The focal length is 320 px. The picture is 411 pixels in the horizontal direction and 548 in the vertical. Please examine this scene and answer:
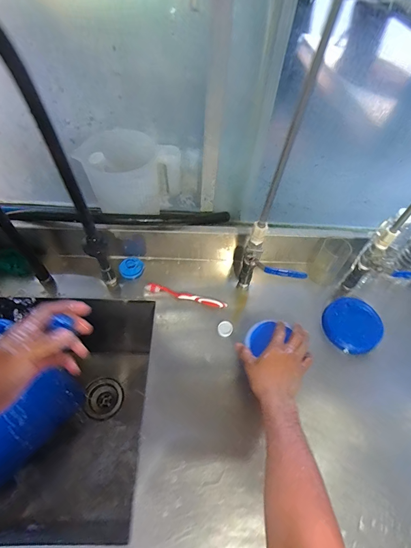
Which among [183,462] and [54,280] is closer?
[183,462]

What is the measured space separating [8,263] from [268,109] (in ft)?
2.106

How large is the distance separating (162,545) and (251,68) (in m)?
0.773

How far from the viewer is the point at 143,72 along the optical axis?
0.556 m

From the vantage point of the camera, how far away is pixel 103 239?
616mm

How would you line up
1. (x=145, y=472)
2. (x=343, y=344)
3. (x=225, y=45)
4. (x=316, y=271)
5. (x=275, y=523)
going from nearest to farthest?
(x=275, y=523)
(x=225, y=45)
(x=145, y=472)
(x=343, y=344)
(x=316, y=271)

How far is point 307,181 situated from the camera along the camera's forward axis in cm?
69.7

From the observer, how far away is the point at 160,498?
51.6cm

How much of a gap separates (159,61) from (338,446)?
2.460 feet

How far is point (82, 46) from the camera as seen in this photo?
510mm

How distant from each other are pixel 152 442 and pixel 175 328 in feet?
0.714

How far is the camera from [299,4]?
45.0cm

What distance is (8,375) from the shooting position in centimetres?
32.8

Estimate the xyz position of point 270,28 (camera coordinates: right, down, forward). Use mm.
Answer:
(100, -375, 483)

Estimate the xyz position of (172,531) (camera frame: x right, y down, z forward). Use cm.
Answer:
(-5.1, 40.5, 49.7)

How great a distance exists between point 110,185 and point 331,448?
0.639 meters

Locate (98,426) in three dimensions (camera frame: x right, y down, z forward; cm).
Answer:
(-29.5, 41.9, 86.8)

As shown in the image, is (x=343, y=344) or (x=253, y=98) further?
(x=343, y=344)

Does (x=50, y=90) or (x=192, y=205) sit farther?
(x=192, y=205)

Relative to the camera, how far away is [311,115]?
57.3 cm

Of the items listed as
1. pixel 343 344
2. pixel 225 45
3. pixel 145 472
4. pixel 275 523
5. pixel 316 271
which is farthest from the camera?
pixel 316 271

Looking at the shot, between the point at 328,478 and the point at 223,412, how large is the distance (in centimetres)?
20.6

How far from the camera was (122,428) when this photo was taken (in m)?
0.883
